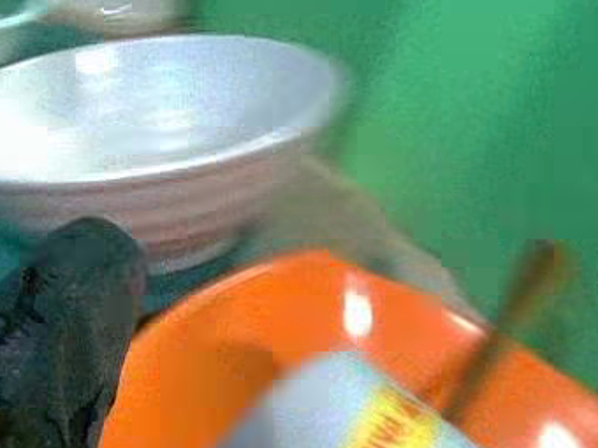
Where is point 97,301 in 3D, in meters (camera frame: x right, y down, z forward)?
(-0.022, 0.009, 0.081)

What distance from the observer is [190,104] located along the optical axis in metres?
0.326

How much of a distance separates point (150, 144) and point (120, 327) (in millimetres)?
242

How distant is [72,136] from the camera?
1.023ft

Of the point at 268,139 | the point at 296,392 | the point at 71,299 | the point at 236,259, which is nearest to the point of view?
the point at 71,299

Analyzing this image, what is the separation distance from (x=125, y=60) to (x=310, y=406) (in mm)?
219

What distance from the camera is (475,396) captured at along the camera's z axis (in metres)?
0.238

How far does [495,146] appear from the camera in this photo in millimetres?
331

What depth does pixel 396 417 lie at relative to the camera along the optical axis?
15.9cm

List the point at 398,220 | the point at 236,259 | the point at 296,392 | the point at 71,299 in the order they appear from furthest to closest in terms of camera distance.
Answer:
the point at 398,220
the point at 236,259
the point at 296,392
the point at 71,299

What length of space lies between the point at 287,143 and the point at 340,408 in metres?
0.092

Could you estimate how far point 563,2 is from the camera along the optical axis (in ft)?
0.968

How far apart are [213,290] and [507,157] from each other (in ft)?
0.565

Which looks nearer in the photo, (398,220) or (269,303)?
(269,303)

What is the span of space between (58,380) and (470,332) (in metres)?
0.196

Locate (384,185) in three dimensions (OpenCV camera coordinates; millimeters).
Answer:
(47, -21, 391)

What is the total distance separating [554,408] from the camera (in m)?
0.238

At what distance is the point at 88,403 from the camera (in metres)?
0.080

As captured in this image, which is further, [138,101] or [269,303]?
[138,101]

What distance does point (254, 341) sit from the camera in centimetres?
22.4

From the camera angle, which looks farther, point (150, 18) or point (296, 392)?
point (150, 18)

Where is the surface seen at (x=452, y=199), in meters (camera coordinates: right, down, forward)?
(0.077, -0.012, 0.355)

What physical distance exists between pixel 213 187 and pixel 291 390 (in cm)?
7.5
